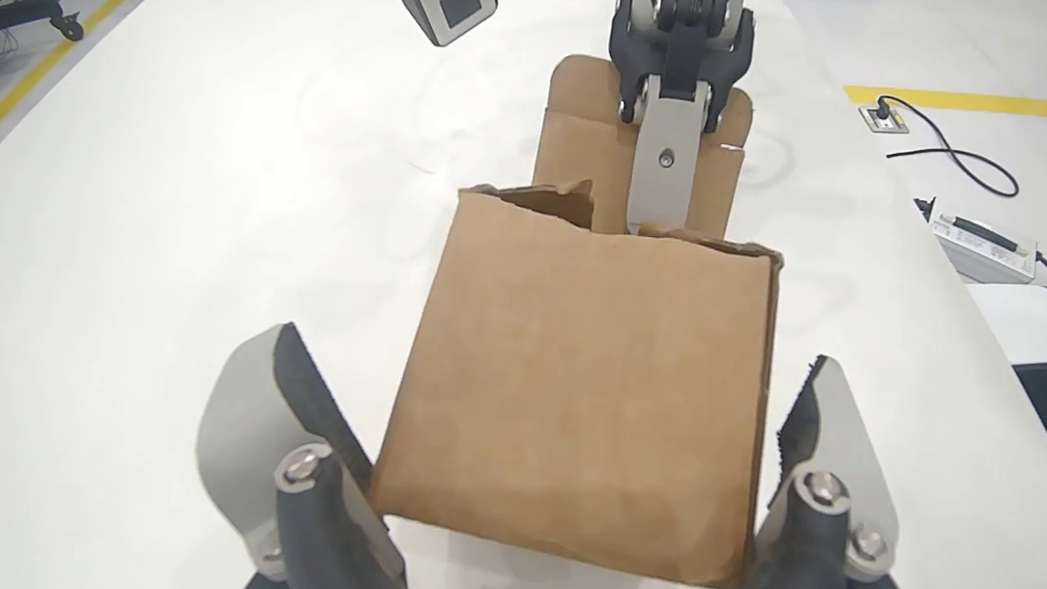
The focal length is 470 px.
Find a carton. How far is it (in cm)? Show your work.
Location: (581, 391)
Edge pixels: (436, 274), (771, 355)
Apparent size = √((771 - 436)² + (355 - 274)²) = 345 px
Real size ≈ 8.3 cm
Distance from the camera = focal length × real size / apparent size = 470 × 8.3 / 345 = 11.3 cm
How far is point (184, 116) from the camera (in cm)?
28.6
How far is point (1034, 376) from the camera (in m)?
0.487
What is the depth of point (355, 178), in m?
0.260
